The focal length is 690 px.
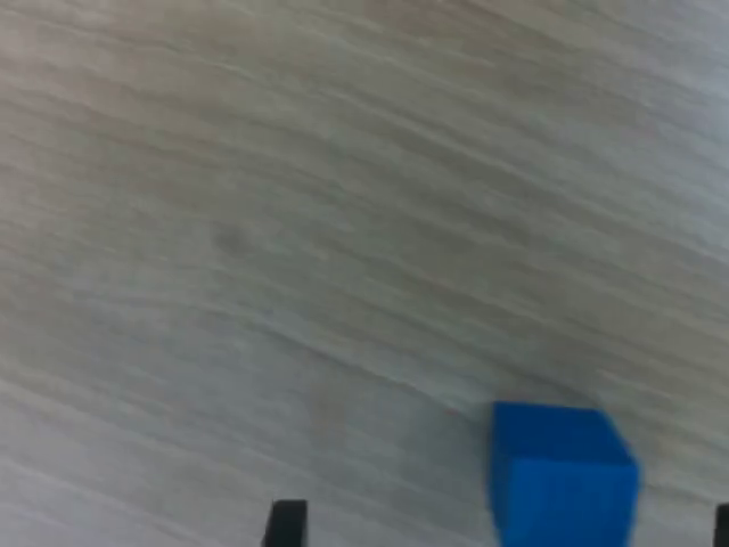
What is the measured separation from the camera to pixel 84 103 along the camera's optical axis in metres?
0.149

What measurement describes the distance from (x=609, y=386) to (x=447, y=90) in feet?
0.251

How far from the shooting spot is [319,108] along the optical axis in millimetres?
146

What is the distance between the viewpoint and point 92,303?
0.531 feet

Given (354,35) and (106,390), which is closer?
(354,35)

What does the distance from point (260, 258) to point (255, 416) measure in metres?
0.040

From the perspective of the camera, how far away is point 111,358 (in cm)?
16.5

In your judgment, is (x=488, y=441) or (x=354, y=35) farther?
(x=488, y=441)

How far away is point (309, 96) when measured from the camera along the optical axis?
14.6 centimetres

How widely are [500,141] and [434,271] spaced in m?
0.031

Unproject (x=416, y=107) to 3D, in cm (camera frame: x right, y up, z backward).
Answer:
(1.1, 3.5, -14.5)

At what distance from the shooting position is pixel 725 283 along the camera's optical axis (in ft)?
0.499

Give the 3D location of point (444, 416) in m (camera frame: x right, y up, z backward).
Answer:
(0.019, -0.033, -0.165)

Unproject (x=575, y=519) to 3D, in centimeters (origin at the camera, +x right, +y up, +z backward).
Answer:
(4.3, -4.9, -14.1)

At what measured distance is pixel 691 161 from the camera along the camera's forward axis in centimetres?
14.5

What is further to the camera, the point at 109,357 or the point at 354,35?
the point at 109,357

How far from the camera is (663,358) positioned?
158 mm

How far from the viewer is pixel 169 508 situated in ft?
0.580

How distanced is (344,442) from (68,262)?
0.076m

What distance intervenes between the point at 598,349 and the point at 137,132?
112 millimetres
